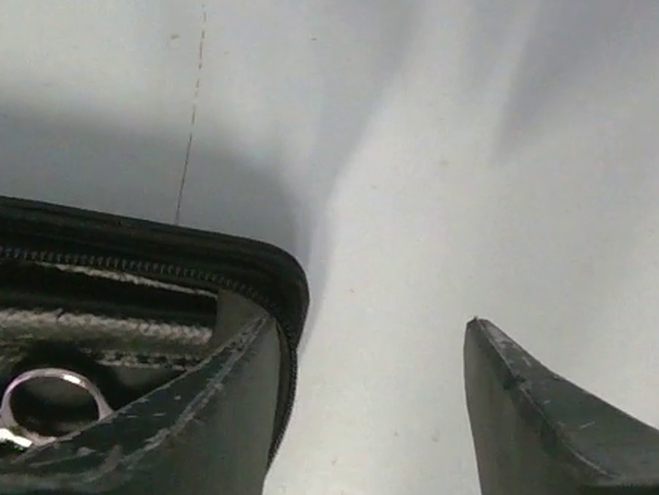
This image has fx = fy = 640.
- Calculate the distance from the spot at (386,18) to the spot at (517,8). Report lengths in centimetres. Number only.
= 3.6
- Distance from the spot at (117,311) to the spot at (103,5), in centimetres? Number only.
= 7.0
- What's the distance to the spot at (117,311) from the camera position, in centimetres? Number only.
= 15.8
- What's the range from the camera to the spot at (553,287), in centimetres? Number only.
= 19.5
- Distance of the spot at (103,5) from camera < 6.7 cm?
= No.
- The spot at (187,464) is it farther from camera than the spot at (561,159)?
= No.
